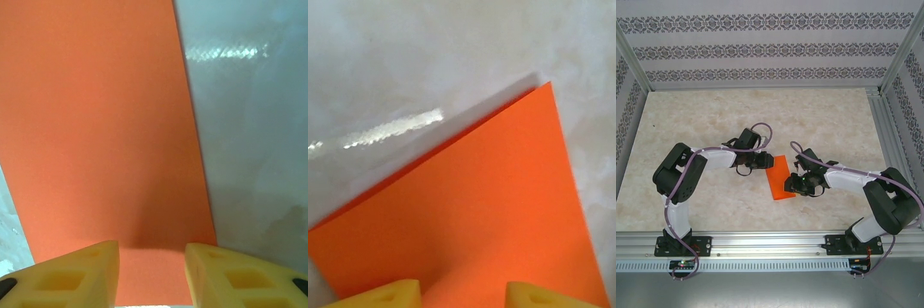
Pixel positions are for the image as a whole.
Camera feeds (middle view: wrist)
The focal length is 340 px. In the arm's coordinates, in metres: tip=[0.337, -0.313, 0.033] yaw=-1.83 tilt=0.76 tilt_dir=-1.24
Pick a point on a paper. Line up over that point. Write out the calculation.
Paper: pixel (476, 196)
Where the gripper would land: (435, 281)
Gap right in the picture ≈ 0.015 m
Gap up in the picture ≈ 0.025 m
Picture right, in the arm's axes = (cos(yaw), sin(yaw)) = (cos(-1.83), sin(-1.83)) = (-0.256, -0.967)
Picture up, in the arm's axes = (-sin(yaw), cos(yaw)) = (0.967, -0.256)
Move = gap right * picture right + gap up * picture up = 0.015 * (-0.256, -0.967) + 0.025 * (0.967, -0.256) = (0.020, -0.021) m
New position = tip + move = (0.337, -0.313) + (0.020, -0.021) = (0.357, -0.334) m
Distance to move = sqrt(0.020^2 + (-0.021)^2) = 0.029 m
Lined up already (within 0.02 m)? 0.029 >= 0.02, so no
